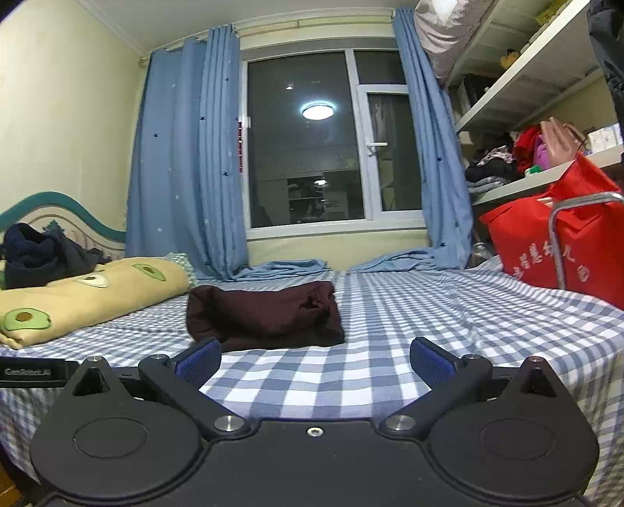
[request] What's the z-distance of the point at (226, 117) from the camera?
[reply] 1.62 m
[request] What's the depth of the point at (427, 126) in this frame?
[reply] 1.48 m
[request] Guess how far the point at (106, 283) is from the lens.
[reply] 0.73 m
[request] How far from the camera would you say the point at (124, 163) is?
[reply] 1.72 m
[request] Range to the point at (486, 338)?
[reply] 0.38 m
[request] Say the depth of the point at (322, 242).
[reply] 1.81 m
